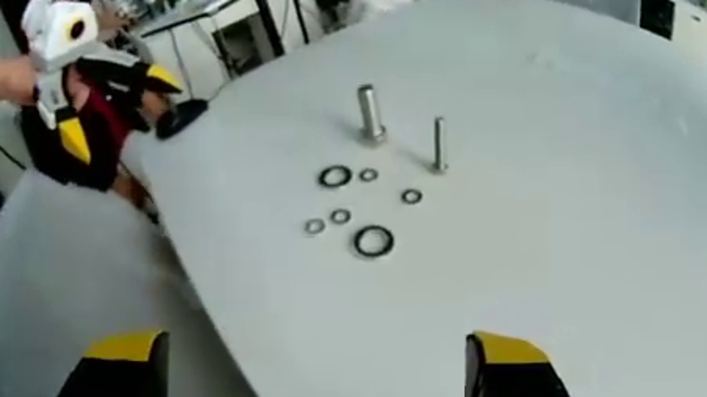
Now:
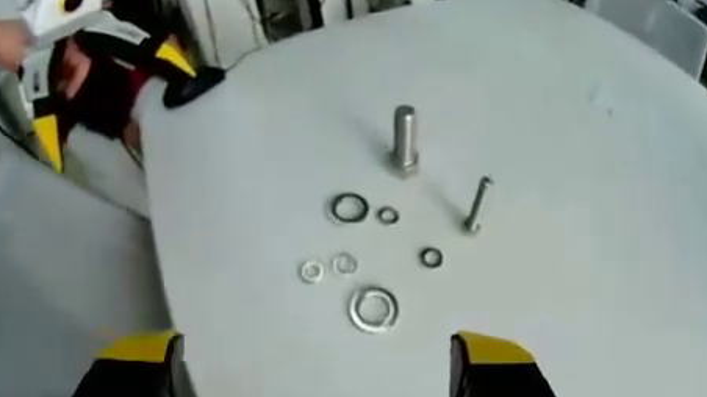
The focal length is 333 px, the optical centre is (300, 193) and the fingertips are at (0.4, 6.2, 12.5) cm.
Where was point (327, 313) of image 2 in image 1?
[332, 254]
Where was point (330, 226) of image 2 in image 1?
[322, 192]
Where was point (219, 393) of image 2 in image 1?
[246, 348]
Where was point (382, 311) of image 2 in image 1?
[378, 242]
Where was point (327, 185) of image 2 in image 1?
[313, 164]
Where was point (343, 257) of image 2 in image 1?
[338, 212]
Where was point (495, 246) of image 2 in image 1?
[463, 178]
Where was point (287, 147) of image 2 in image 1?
[273, 145]
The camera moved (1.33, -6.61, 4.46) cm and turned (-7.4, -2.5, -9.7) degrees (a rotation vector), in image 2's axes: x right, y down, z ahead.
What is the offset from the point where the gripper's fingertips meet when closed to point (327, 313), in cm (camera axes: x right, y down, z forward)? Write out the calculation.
In image 1: (332, 254)
Lens distortion: small
Corrected for the turn = (332, 254) rotated by (7.4, 2.5, 9.7) degrees = (339, 216)
Shift in y = 216 - 313 = -97 px
Pixels from centre = 216 - 193 = 23 px
Depth = (focal length · move down - pixels from centre · move ahead) / shift = (333 · (-6.61) - 23 · 4.46) / (-97) = (-2201.13 - 102.58) / (-97) = -2303.71 / (-97) = 23.7 cm
Right of the camera ≈ 2.0 cm
Down from the camera ≈ 9.0 cm
From the fingertips = (right, down, depth) - fingertips = (2.0, 9.0, 23.7) - (0.4, 6.2, 12.5) = (1.6, 2.8, 11.2) cm
Between the fingers? no
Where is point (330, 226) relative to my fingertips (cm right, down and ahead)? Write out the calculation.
In image 1: (322, 192)
Lens distortion: small
Corrected for the turn = (322, 192) rotated by (7.4, 2.5, 9.7) degrees = (340, 154)
Shift in y = 154 - 226 = -72 px
Pixels from centre = 154 - 193 = -39 px
Depth = (focal length · move down - pixels from centre · move ahead) / shift = (333 · (-6.61) - (-39) · 4.46) / (-72) = (-2201.13 - (-173.94)) / (-72) = -2027.19 / (-72) = 28.2 cm
Right of the camera = (x - centre x) · depth / focal length = (330 - 300) · 28.2 / 333 = 2.5 cm
Down from the camera = (y - centre y) · depth / focal length = (226 - 193) · 28.2 / 333 = 2.8 cm
From the fingertips = (right, down, depth) - fingertips = (2.5, 2.8, 28.2) - (0.4, 6.2, 12.5) = (2.1, -3.4, 15.7) cm
Between the fingers? no
